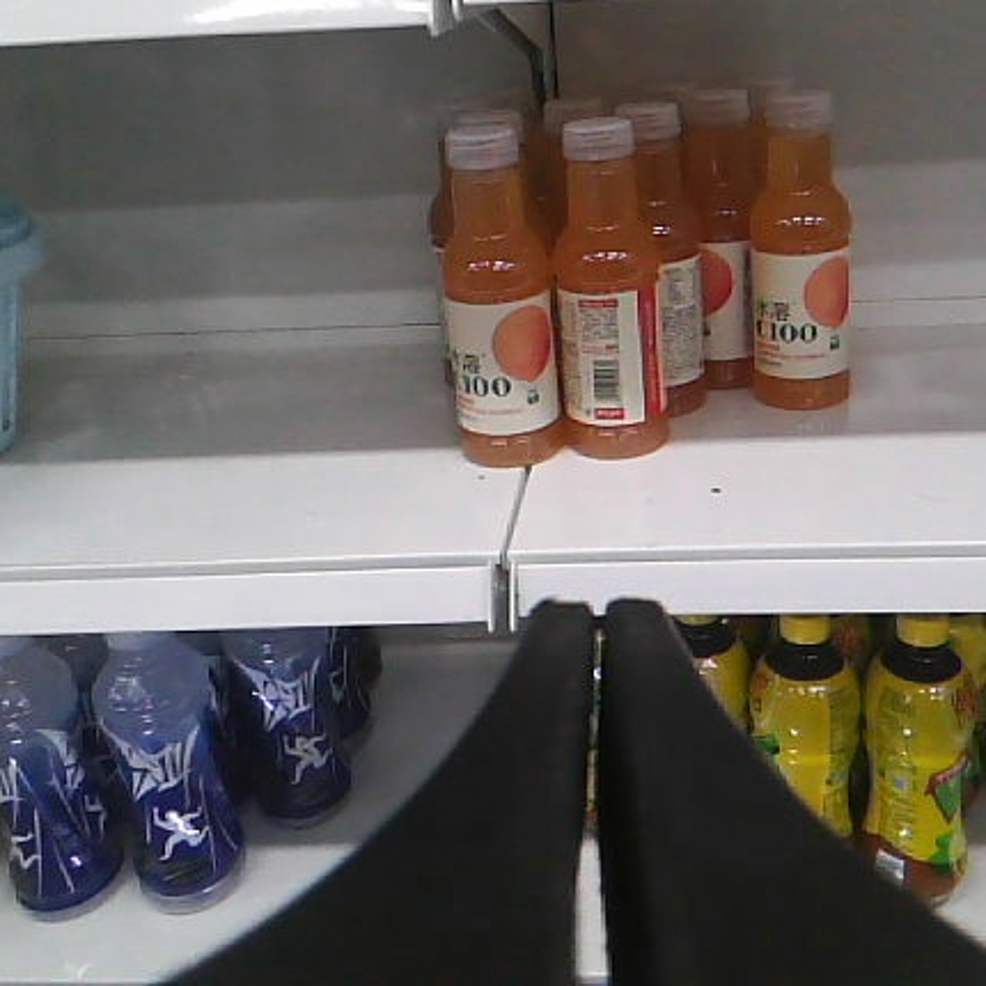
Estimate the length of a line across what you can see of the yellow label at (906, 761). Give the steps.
Actual size ≈ 5.4 cm
Opposite edges: (871, 760), (965, 765)
Size in pixels = √((965 − 871)² + (765 − 760)²) = 94 px
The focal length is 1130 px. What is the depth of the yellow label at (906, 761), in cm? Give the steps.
Depth = focal length × actual size ÷ size in pixels = 1130 × 5.4 ÷ 94 = 64.9 cm
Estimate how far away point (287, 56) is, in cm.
83.1
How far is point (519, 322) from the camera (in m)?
0.65
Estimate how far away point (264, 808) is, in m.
0.82
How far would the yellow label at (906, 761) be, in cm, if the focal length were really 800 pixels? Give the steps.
Depth = focal length × actual size ÷ size in pixels = 800 × 5.4 ÷ 94 = 46.0 cm
